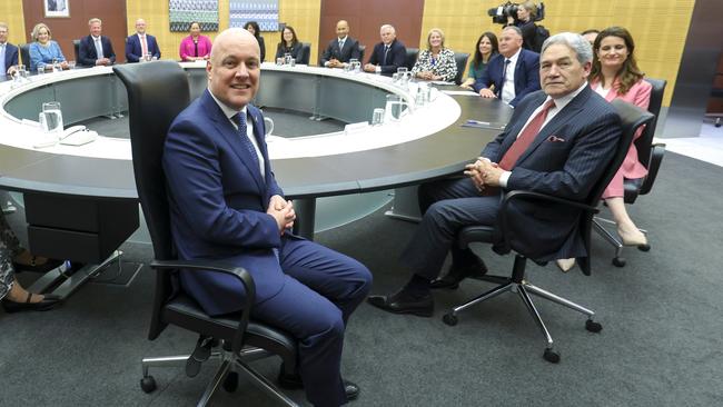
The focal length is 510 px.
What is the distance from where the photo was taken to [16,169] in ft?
6.56

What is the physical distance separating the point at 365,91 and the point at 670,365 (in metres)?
4.74

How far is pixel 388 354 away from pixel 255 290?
0.95m

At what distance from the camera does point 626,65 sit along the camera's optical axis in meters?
3.16

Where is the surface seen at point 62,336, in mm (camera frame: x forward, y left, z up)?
(2137, 1245, -554)

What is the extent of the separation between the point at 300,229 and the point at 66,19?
309 inches

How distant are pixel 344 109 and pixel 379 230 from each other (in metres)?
3.63

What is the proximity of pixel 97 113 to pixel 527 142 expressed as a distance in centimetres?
592

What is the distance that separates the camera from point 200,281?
148 cm

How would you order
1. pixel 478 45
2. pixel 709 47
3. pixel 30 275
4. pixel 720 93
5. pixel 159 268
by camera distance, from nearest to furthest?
pixel 159 268
pixel 30 275
pixel 478 45
pixel 709 47
pixel 720 93

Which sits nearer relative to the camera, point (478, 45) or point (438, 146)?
point (438, 146)

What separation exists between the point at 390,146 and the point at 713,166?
15.2 feet

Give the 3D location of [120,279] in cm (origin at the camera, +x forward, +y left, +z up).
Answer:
(260, 122, -39)

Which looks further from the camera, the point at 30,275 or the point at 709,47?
the point at 709,47

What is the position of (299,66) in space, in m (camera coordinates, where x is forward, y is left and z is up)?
(7.17, 0.86, 1.92)

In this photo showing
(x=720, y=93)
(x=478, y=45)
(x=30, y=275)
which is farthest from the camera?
(x=720, y=93)

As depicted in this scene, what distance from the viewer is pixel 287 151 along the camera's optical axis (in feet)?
8.20

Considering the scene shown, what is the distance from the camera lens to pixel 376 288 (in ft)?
8.85

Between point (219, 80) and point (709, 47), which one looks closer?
point (219, 80)

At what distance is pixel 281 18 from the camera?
32.4 feet

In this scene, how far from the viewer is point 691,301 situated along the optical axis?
271 cm

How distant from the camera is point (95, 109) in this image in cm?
645

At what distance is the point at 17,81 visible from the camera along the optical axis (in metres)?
4.52
